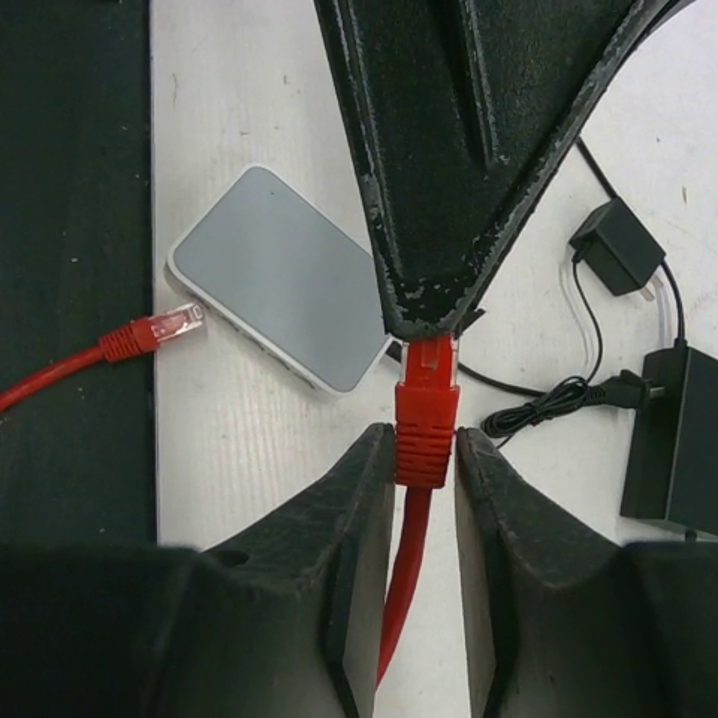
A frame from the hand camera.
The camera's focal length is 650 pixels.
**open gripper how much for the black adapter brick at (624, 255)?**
2 inches

